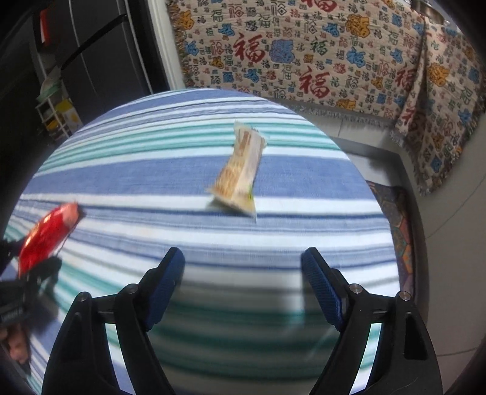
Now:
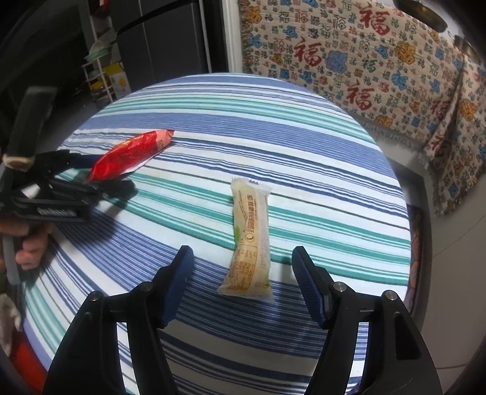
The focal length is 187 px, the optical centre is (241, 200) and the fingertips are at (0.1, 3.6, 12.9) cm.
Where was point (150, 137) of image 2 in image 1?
[57, 217]
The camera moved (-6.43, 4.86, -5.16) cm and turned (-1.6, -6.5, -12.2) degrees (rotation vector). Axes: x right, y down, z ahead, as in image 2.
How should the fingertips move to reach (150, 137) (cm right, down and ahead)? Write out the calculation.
Same point in image 1: (57, 217)
Lens distortion: too large to triangulate
Depth ≈ 19.7 cm
Right of the camera ≈ -10.9 cm
Down from the camera ≈ -7.6 cm
Offset = (right, down, depth) - fingertips = (-10.9, -7.6, 19.7) - (0.1, 3.6, 12.9) = (-11.0, -11.2, 6.8) cm
Would the fingertips close on that exact spot? no
